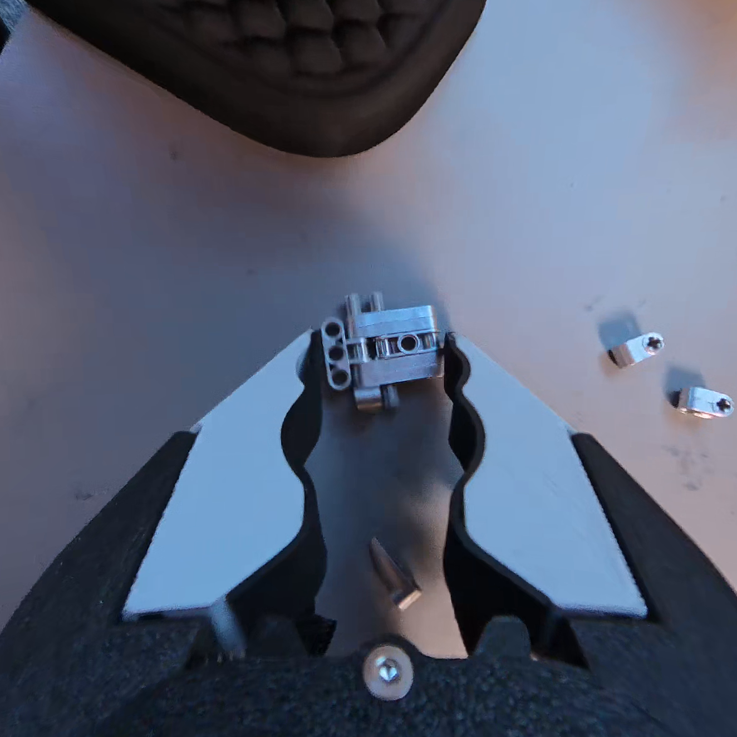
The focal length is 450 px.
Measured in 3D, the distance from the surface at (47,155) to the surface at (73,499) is 120 mm.
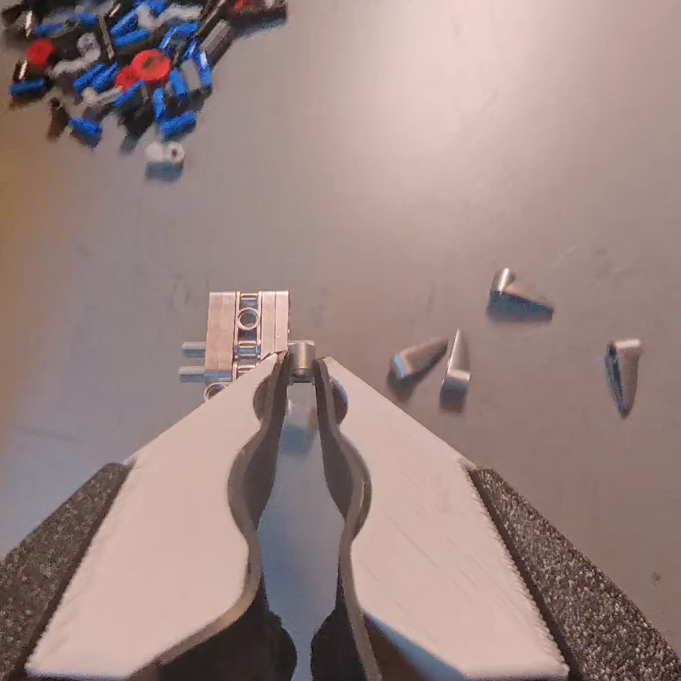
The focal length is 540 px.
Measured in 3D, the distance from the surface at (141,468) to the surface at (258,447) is 21 mm.
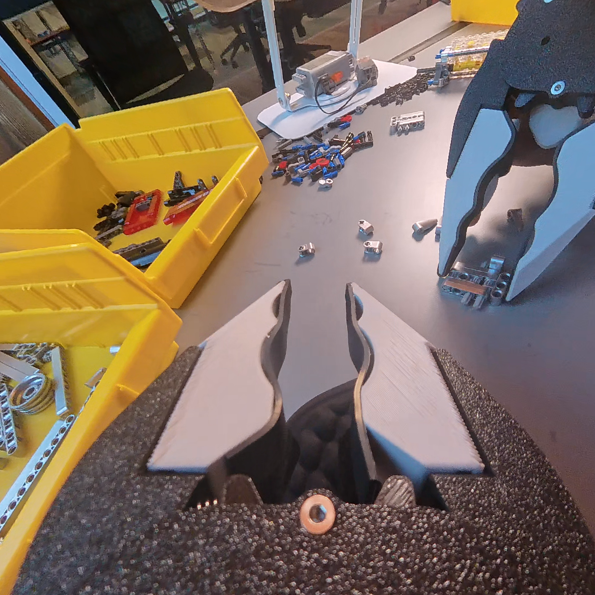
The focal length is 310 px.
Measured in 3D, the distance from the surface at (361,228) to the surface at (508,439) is 236 mm.
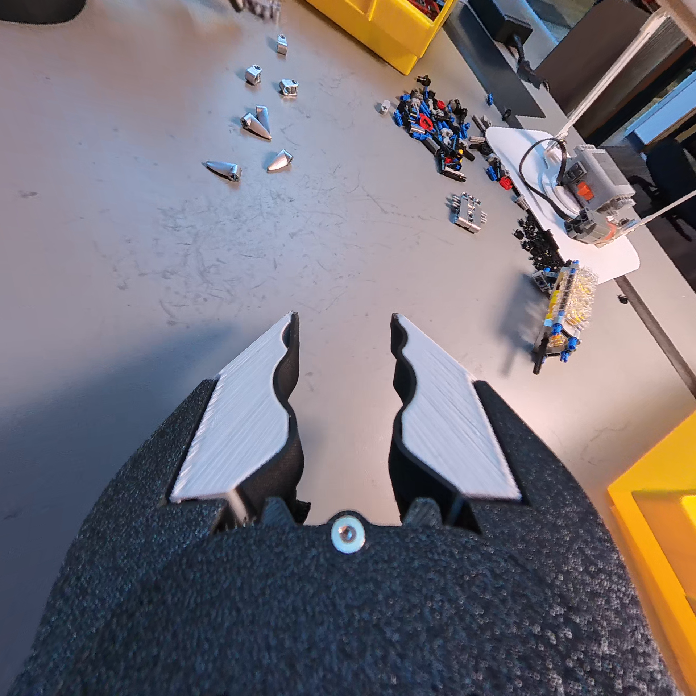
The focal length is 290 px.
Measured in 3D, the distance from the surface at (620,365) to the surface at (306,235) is 324 mm.
